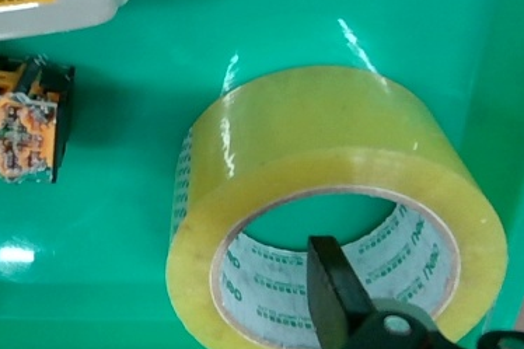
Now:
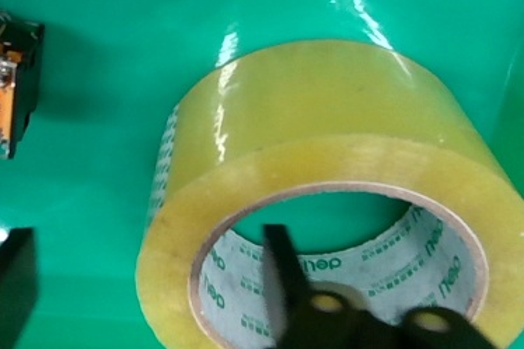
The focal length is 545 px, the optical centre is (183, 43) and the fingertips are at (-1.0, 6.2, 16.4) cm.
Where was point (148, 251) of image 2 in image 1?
[175, 254]
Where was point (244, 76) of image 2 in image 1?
[247, 101]
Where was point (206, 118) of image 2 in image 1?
[217, 139]
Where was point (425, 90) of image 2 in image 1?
[399, 104]
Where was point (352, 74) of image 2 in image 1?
[337, 95]
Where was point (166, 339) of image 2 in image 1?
[193, 329]
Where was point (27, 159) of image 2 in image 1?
[63, 181]
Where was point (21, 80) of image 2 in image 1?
[61, 116]
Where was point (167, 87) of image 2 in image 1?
[181, 113]
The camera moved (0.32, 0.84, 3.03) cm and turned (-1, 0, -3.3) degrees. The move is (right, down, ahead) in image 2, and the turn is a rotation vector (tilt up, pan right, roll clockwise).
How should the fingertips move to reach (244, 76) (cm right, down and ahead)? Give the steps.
Match in image 1: (247, 101)
Lens distortion: small
Corrected for the turn = (247, 101) rotated by (1, 0, 3.3) degrees = (244, 95)
Parallax in y = 95 − 76 = 19 px
Pixels from centre = 95 − 43 = 52 px
Depth = (focal length × move down − pixels from centre × move ahead) ÷ parallax = (545 × 0.84 − 52 × 3.03) ÷ 19 = (457.8 − 157.56) ÷ 19 = 300.24 ÷ 19 = 15.8 cm
Right of the camera = (x − centre x) × depth ÷ focal length = (244 − 183) × 15.8 ÷ 545 = 1.8 cm
Down from the camera = (y − centre y) × depth ÷ focal length = (76 − 43) × 15.8 ÷ 545 = 1.0 cm
From the fingertips = (right, down, depth) − fingertips = (1.8, 1.0, 15.8) − (-1.0, 6.2, 16.4) = (2.8, -5.2, -0.6) cm
Between the fingers? no
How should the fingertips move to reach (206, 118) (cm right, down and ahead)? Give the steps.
Match in image 1: (217, 139)
Lens distortion: small
Corrected for the turn = (217, 139) rotated by (1, 0, 3.3) degrees = (212, 131)
Parallax in y = 131 − 118 = 13 px
Pixels from centre = 131 − 43 = 88 px
Depth = (focal length × move down − pixels from centre × move ahead) ÷ parallax = (545 × 0.84 − 88 × 3.03) ÷ 13 = (457.8 − 266.64) ÷ 13 = 191.16 ÷ 13 = 14.7 cm
Right of the camera = (x − centre x) × depth ÷ focal length = (206 − 183) × 14.7 ÷ 545 = 0.6 cm
Down from the camera = (y − centre y) × depth ÷ focal length = (118 − 43) × 14.7 ÷ 545 = 2.0 cm
From the fingertips = (right, down, depth) − fingertips = (0.6, 2.0, 14.7) − (-1.0, 6.2, 16.4) = (1.6, -4.2, -1.7) cm
Between the fingers? no
